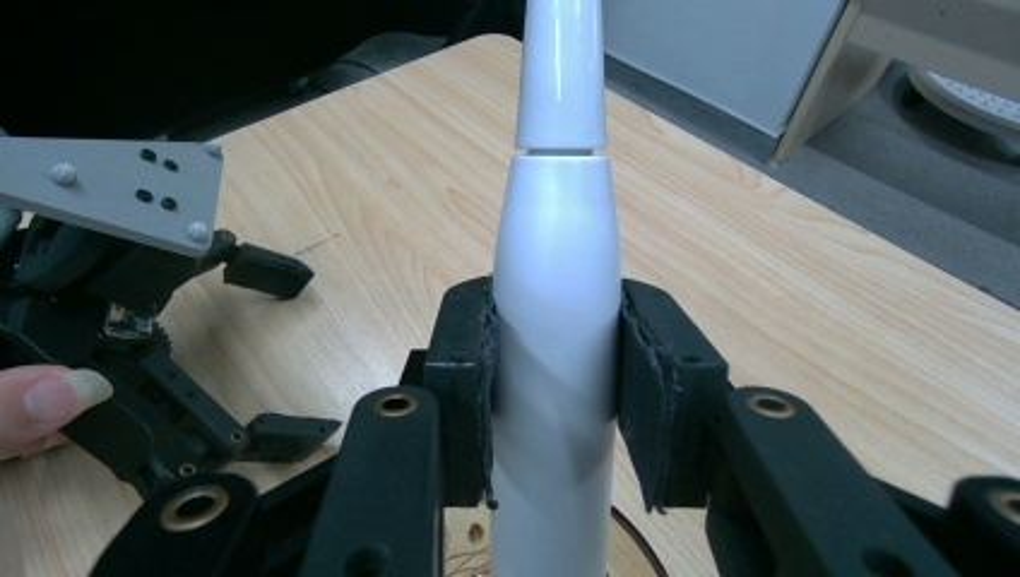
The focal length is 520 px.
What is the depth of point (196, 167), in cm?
18.7
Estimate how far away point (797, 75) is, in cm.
118.9
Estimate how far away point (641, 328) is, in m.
0.085
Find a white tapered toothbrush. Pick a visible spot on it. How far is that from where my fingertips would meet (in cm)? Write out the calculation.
Where the fingertips would meet: at (550, 318), depth ~ 11.2 cm
White tapered toothbrush: at (556, 361), depth ~ 8.6 cm
Forward = object depth - fingertip depth = 8.6 - 11.2 = -2.6 cm
Right of the fingertips ~ -0.1 cm
Down from the fingertips ~ 0.6 cm
Straight-line distance = sqrt(forward**2 + right**2 + down**2) = sqrt((-2.6)**2 + (-0.1)**2 + 0.6**2) = 2.7 cm
